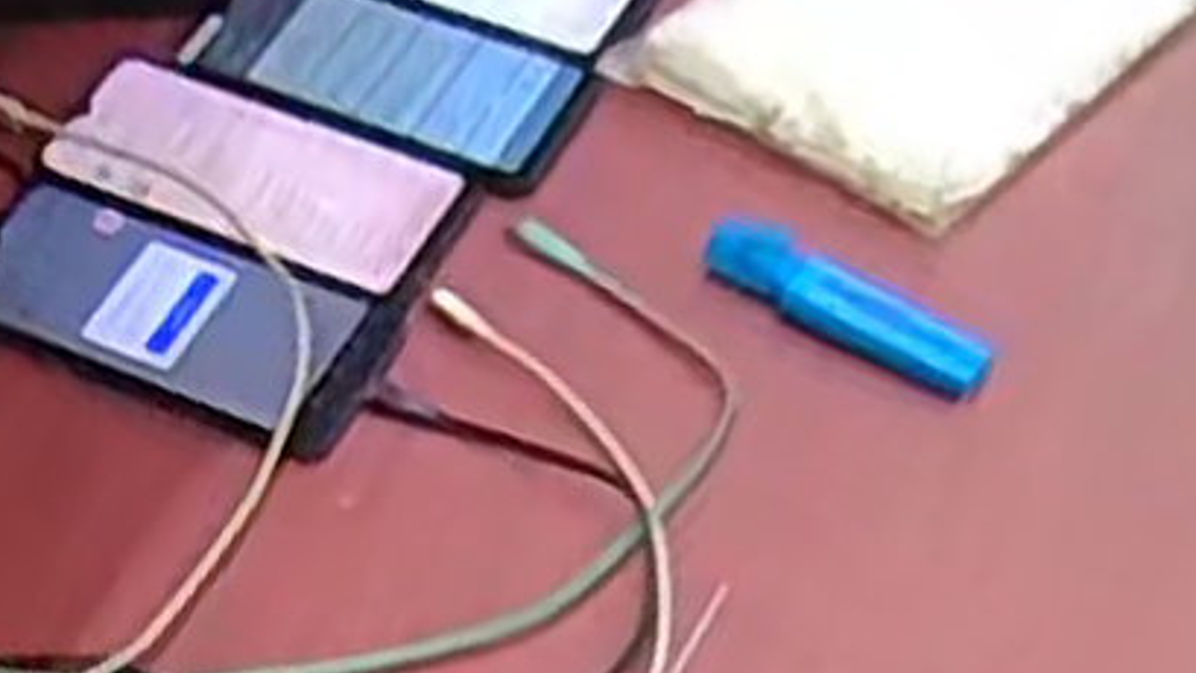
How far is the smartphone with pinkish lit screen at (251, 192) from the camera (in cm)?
89.7
